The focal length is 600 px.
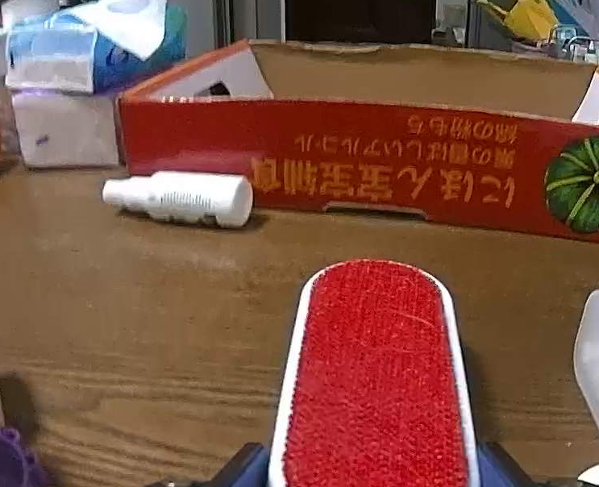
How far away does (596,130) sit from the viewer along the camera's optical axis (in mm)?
286

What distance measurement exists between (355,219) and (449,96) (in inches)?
9.10

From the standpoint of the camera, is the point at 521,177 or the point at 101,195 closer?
the point at 521,177

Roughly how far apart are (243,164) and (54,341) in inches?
6.06

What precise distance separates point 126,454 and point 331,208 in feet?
0.679

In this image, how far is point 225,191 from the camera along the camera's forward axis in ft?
1.096

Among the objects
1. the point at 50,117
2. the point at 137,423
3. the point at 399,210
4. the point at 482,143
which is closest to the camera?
the point at 137,423

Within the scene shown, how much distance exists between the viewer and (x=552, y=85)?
0.485m

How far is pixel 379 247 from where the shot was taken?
319 millimetres

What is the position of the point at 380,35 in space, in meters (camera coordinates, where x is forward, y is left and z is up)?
(4.513, -0.601, 1.653)

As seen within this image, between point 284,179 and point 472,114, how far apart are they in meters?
0.114

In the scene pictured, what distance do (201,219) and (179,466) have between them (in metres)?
0.179

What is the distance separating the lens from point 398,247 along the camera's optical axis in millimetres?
318

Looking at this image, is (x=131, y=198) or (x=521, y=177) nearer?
(x=521, y=177)

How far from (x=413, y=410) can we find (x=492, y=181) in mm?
208

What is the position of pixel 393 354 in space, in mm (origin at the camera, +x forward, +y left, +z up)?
(158, -25, -30)

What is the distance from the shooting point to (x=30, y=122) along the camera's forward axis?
1.495 feet

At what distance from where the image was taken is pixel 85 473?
18.8 centimetres

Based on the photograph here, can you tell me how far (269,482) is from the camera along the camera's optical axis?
12.3cm

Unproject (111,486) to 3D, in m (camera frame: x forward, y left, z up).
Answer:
(0.182, 0.065, -0.079)

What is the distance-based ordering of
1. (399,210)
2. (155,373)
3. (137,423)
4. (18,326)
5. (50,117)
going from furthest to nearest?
(50,117)
(399,210)
(18,326)
(155,373)
(137,423)

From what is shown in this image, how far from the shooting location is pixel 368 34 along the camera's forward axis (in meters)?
4.535

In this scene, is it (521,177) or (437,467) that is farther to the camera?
(521,177)
